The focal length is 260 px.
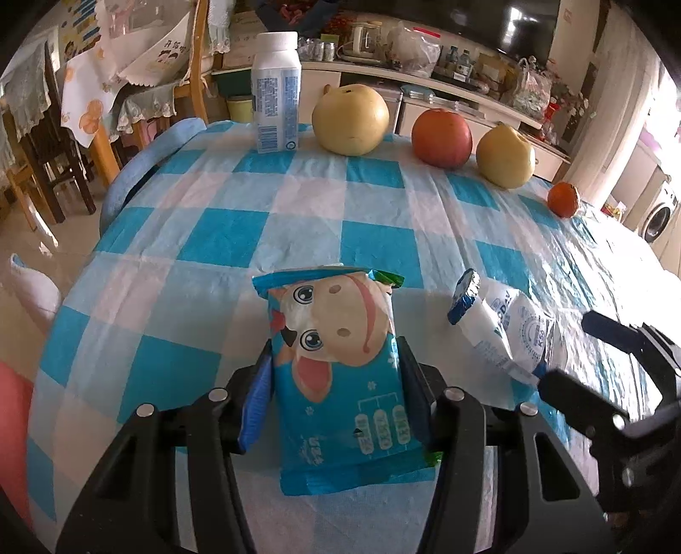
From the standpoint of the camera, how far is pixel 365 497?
0.281 feet

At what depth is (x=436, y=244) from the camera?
0.607 feet

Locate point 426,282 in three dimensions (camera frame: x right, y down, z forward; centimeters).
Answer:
(5.8, 0.3, 16.3)

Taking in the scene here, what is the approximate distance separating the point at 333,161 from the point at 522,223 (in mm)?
212

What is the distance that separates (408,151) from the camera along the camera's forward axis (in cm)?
28.3

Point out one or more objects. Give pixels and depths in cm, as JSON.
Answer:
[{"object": "cartoon-cow wrapper", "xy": [340, 362], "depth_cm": 9.9}]

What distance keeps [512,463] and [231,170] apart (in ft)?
0.926

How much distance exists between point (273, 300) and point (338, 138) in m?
0.191

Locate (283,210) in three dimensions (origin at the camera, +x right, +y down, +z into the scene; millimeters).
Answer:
(-40, -51, 192)

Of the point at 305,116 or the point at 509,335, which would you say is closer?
the point at 509,335

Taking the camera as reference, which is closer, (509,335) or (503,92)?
(509,335)

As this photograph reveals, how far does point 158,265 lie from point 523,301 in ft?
0.790

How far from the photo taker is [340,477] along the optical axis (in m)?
0.081

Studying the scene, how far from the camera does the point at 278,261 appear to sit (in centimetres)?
16.1

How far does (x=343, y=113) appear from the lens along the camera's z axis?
0.213 meters

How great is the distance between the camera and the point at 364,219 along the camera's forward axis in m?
0.193

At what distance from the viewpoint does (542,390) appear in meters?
0.084

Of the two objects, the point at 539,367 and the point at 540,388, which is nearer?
the point at 540,388
